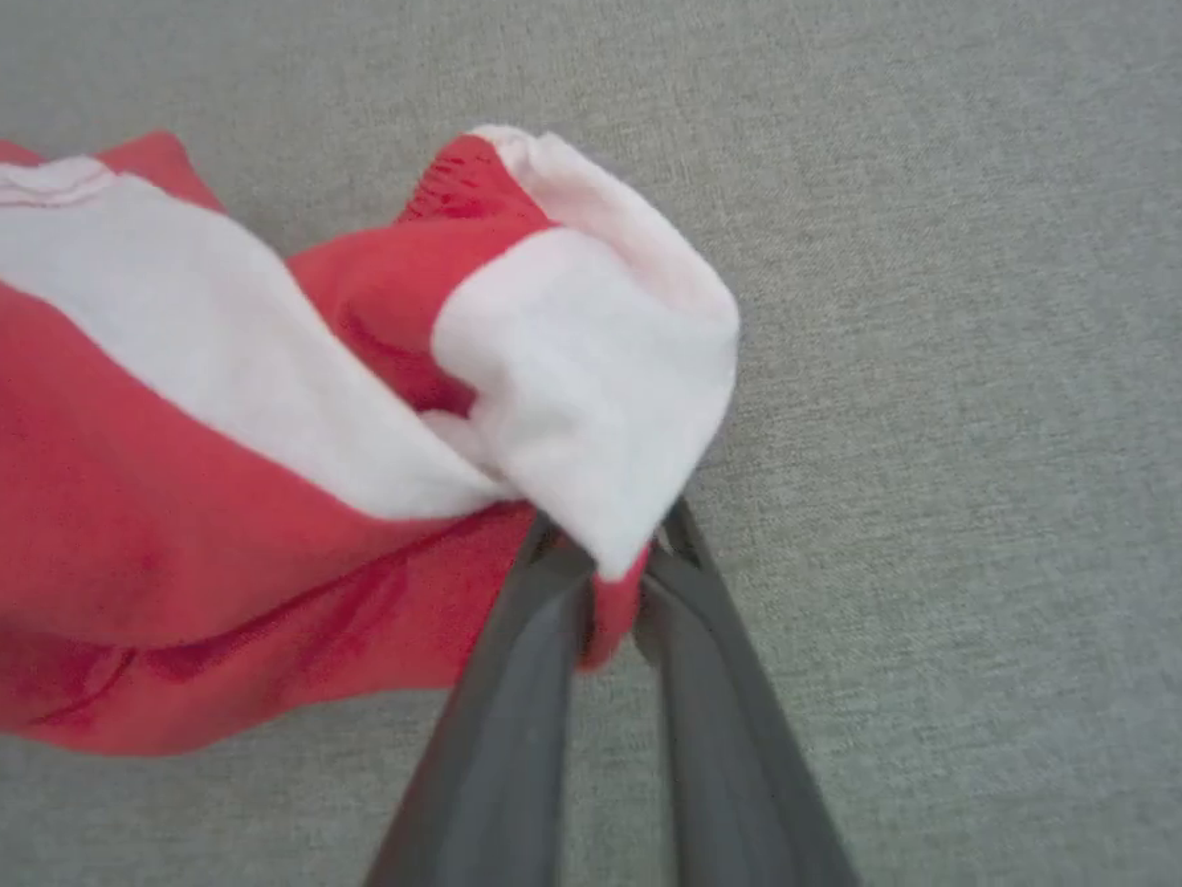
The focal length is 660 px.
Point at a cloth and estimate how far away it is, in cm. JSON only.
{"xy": [139, 436], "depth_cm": 9.4}
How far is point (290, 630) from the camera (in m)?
0.108
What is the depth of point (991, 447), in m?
0.129
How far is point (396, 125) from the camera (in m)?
0.182
